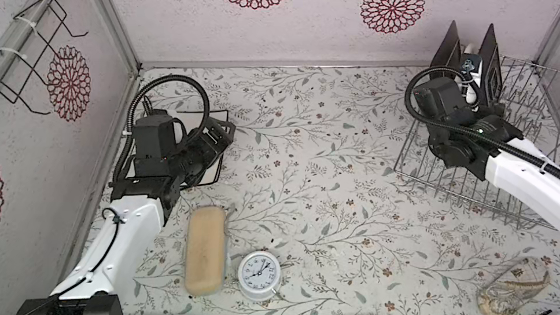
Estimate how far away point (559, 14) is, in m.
1.15
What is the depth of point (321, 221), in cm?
94.1
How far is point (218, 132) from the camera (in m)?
0.77
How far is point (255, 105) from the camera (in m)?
1.15
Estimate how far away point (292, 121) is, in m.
1.11
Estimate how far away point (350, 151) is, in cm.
106.0
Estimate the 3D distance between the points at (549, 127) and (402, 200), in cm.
45.4
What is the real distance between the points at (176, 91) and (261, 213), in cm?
43.8
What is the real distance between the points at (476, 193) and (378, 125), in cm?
28.4
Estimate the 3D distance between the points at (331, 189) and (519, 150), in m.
0.51
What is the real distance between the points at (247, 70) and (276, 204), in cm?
42.4
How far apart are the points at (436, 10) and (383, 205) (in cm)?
54.4
